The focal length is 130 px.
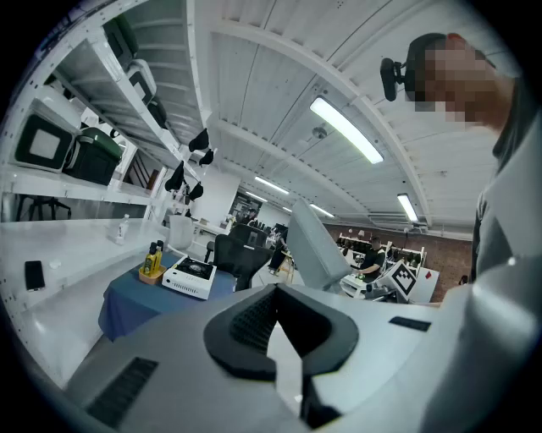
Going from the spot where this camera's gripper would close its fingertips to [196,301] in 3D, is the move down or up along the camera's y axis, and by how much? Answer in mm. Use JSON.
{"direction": "down", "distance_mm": 382}

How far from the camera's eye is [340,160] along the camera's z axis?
2228mm

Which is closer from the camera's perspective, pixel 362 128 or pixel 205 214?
pixel 362 128

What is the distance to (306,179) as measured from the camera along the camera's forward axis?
359.4 centimetres

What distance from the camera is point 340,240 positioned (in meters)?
4.405

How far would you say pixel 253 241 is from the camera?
3.247ft

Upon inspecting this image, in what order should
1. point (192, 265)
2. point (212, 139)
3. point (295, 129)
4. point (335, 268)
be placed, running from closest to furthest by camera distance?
point (335, 268) → point (192, 265) → point (295, 129) → point (212, 139)

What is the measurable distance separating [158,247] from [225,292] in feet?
1.618

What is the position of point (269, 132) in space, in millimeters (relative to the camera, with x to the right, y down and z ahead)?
(-65, -1718, 2266)

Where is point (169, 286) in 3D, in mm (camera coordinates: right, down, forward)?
(-539, 358, 513)

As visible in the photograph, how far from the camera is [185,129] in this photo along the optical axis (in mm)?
1178

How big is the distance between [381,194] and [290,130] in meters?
2.620

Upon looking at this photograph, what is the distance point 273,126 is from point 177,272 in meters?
2.560

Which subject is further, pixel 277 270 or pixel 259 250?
pixel 277 270

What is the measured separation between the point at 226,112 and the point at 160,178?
173.5 cm

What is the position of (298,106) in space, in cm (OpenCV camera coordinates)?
(36.3, -159.9, 145.4)

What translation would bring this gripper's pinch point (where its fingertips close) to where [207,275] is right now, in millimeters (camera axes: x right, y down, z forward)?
(-423, 308, 604)

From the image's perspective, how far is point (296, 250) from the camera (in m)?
0.282

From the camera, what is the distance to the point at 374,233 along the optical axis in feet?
12.120

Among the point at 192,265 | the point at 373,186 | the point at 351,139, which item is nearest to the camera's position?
the point at 192,265

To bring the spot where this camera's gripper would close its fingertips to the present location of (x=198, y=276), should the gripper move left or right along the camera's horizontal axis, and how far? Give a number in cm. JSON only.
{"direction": "left", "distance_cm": 44.7}

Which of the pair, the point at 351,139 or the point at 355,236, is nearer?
the point at 351,139

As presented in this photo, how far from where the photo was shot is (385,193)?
2.439 meters

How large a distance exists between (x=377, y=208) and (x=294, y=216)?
443.2 centimetres

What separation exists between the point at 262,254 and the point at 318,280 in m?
0.928

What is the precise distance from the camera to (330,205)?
4.723 metres

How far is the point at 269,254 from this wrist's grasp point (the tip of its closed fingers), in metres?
1.056
